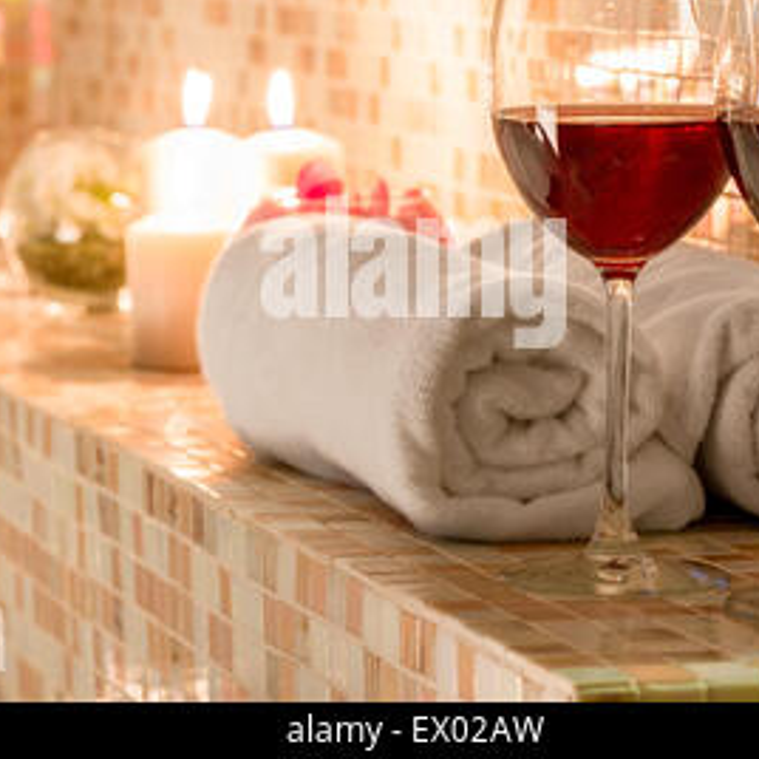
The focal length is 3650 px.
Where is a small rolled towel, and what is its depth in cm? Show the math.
Position in the image: (431, 386)
Endpoints: (205, 301), (703, 499)
Size in pixels = √((703 − 205)² + (499 − 301)²) = 536 px
Actual size ≈ 18.8 cm
Distance from the camera = focal length × actual size / size in pixels = 3650 × 18.8 / 536 = 128.0 cm
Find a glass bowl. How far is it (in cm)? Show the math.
Position in the image: (72, 213)
Endpoints: (63, 301), (83, 128)
Size in pixels = √((83 − 63)² + (301 − 128)²) = 174 px
Actual size ≈ 8.7 cm
Distance from the camera = focal length × actual size / size in pixels = 3650 × 8.7 / 174 = 182.5 cm
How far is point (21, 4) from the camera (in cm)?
234.8
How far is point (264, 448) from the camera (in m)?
1.414
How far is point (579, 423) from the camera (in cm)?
128.1
